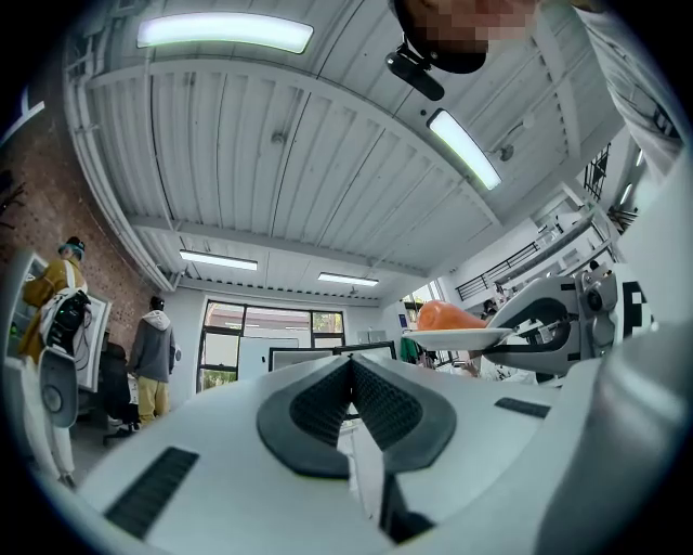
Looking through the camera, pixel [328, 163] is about 1.49 m away.
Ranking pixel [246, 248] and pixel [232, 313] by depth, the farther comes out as pixel [232, 313].
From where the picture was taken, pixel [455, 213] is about 2.20 m away.
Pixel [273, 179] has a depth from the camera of 1.53 m.
